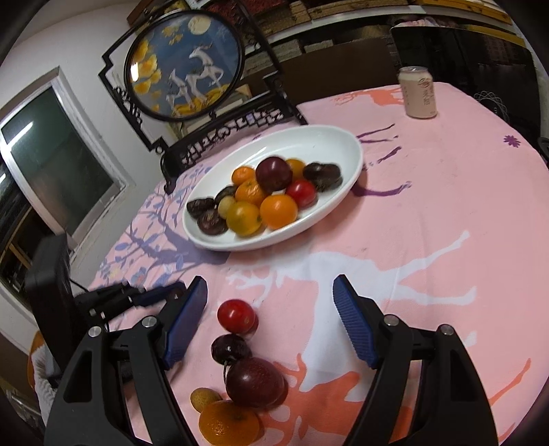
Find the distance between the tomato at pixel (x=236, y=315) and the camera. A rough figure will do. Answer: Roughly 153 millimeters.
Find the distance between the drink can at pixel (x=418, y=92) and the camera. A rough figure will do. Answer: Roughly 234 millimeters.
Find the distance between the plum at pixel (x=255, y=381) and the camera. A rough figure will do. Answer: Roughly 101 millimeters.
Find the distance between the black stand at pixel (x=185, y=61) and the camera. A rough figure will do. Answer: Roughly 358 millimeters.
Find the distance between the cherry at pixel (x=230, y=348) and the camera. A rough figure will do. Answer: Roughly 136 millimeters.
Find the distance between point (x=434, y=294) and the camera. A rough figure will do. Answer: Roughly 113 millimeters.
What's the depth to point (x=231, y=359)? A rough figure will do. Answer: Roughly 132 millimeters.
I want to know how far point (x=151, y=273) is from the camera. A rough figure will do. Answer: Roughly 288 millimeters.
